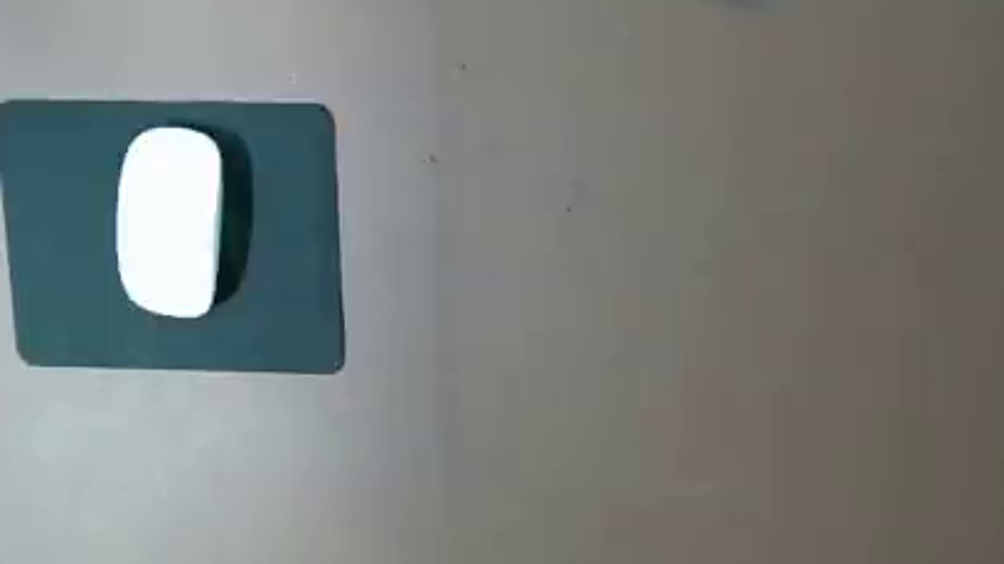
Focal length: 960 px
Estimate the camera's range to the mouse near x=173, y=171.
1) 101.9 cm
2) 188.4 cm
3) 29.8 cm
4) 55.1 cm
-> 4) 55.1 cm
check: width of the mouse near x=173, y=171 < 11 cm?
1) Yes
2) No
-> 1) Yes
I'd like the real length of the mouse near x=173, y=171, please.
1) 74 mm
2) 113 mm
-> 2) 113 mm
